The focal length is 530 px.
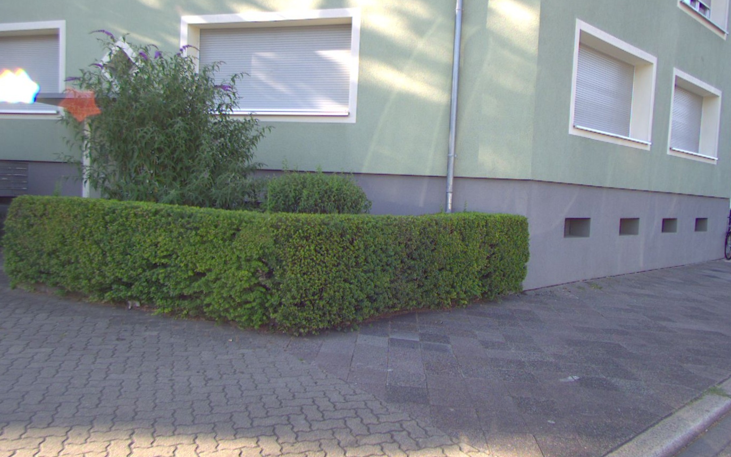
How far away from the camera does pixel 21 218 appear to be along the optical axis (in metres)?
5.53

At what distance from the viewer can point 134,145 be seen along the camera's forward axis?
6035 millimetres

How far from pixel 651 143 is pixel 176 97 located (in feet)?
28.8

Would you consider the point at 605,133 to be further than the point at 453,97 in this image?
Yes

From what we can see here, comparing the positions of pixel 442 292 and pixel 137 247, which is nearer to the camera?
pixel 137 247

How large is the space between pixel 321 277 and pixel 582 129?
5.72 meters

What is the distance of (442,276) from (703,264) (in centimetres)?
863

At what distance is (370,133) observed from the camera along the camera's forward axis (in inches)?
322

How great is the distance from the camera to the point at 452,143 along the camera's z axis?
778 centimetres

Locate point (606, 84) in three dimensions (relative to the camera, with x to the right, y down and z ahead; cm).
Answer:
(437, -253, 968)

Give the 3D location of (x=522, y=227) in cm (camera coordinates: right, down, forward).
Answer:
(212, -2, 725)

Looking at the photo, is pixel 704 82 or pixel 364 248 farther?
pixel 704 82

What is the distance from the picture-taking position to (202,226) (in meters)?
4.90

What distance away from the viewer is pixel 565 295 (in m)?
7.68

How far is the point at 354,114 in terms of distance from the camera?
823cm

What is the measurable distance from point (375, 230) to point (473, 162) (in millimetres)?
3082

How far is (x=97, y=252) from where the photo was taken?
5.21m

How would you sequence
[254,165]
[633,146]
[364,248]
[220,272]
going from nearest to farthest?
[220,272]
[364,248]
[254,165]
[633,146]

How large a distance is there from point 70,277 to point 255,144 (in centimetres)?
389

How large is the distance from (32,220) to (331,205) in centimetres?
325

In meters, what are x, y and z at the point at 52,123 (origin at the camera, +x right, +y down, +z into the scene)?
(-5.75, -1.87, 9.44)

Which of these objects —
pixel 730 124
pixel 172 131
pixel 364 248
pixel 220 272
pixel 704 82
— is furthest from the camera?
pixel 730 124

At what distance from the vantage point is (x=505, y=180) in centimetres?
781
